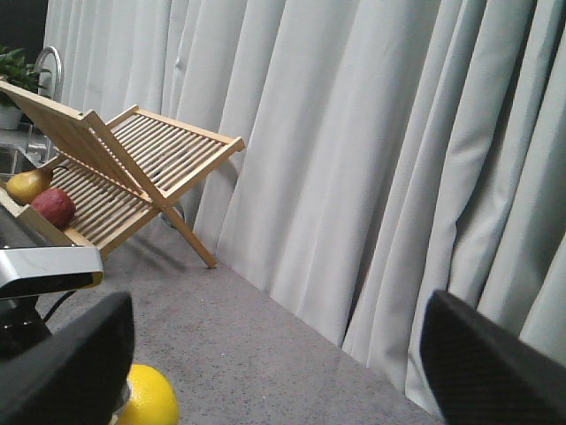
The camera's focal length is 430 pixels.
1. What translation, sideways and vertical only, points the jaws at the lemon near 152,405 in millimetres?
left: 108 millimeters, down: 211 millimeters
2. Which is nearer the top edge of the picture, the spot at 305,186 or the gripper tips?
the spot at 305,186
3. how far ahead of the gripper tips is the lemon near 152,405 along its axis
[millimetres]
182 millimeters
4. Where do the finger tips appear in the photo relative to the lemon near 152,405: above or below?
above
